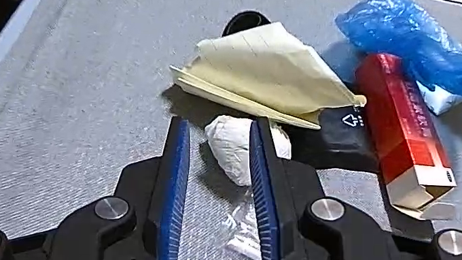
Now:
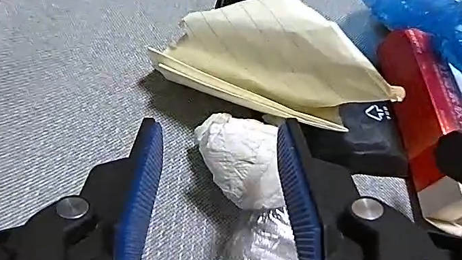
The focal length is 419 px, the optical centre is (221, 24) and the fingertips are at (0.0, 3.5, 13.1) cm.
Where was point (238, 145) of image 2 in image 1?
[238, 136]
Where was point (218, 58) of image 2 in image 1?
[223, 74]
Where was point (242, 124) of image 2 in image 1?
[241, 122]
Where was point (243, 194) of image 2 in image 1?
[240, 173]
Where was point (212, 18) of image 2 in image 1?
[219, 44]
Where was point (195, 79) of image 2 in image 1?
[206, 90]
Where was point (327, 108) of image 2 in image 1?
[308, 113]
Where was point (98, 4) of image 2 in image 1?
[128, 32]
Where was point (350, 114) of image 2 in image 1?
[328, 119]
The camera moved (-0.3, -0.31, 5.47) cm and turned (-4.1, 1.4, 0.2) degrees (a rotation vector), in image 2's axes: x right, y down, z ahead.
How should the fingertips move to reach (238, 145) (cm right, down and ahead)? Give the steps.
Same point in image 1: (238, 136)
Lens distortion: small
Without the rotation = (238, 136) rotated by (4.1, -1.4, -0.2) degrees = (228, 104)
Shift in y = 104 - 145 = -41 px
Pixels from centre = 104 - 24 = 80 px
Depth = (focal length × move down - pixels from centre × move ahead) / shift = (419 × (-0.31) - 80 × 5.47) / (-41) = (-129.89 - 437.6) / (-41) = -567.49 / (-41) = 13.8 cm
Right of the camera = (x - centre x) × depth / focal length = (238 - 221) × 13.8 / 419 = 0.6 cm
Down from the camera = (y - centre y) × depth / focal length = (145 - 24) × 13.8 / 419 = 4.0 cm
Offset = (right, down, depth) - fingertips = (0.6, 4.0, 13.8) - (0.0, 3.5, 13.1) = (0.6, 0.5, 0.7) cm
Is that point where the fingertips would close? maybe
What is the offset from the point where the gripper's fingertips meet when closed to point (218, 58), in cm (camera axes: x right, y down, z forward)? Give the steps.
Same point in image 1: (223, 74)
Lens distortion: small
Without the rotation = (223, 74) rotated by (4.1, -1.4, -0.2) degrees = (213, 44)
Shift in y = 44 - 58 = -14 px
Pixels from centre = 44 - 24 = 20 px
Depth = (focal length × move down - pixels from centre × move ahead) / shift = (419 × (-0.31) - 20 × 5.47) / (-14) = (-129.89 - 109.4) / (-14) = -239.29 / (-14) = 17.1 cm
Right of the camera = (x - centre x) × depth / focal length = (218 - 221) × 17.1 / 419 = -0.1 cm
Down from the camera = (y - centre y) × depth / focal length = (58 - 24) × 17.1 / 419 = 1.4 cm
Offset = (right, down, depth) - fingertips = (-0.1, 1.4, 17.1) - (0.0, 3.5, 13.1) = (-0.1, -2.1, 4.0) cm
Is that point where the fingertips would close? no
